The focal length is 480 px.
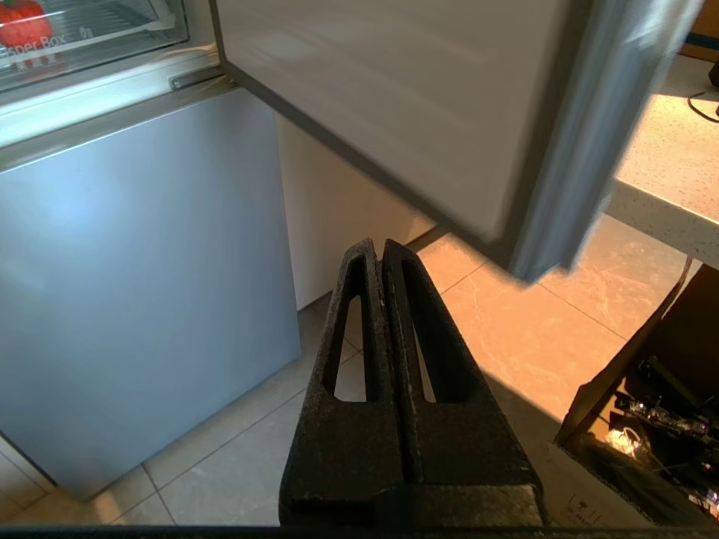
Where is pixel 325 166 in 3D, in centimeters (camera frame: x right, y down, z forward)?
(-7.7, -22.7, 106.5)

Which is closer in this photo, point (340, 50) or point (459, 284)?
point (340, 50)

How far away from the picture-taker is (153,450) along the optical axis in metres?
1.070

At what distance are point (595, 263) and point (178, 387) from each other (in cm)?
126.5

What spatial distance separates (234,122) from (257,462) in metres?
0.764

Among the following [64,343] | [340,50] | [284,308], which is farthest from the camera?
[284,308]

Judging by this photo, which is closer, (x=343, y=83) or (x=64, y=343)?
(x=343, y=83)

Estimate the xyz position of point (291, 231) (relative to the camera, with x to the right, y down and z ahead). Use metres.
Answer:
(-0.158, -0.087, 1.112)

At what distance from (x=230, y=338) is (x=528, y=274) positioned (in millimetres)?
755

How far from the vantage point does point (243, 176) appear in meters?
0.837

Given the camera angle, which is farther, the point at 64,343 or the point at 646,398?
the point at 646,398

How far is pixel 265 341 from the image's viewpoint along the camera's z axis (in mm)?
1135

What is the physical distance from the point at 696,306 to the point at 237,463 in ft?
3.577

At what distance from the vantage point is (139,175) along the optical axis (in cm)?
70.4

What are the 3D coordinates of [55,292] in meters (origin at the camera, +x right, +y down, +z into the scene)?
(-0.462, 0.035, 0.709)

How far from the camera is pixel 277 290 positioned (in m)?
1.067

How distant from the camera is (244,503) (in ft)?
3.431

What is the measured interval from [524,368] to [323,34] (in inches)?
40.27

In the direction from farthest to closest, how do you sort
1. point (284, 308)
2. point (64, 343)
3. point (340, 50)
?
point (284, 308) → point (64, 343) → point (340, 50)

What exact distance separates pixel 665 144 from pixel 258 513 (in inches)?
39.09

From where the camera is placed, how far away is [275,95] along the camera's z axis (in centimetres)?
65.1

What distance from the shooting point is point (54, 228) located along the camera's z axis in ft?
2.162

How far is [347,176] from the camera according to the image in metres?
1.126
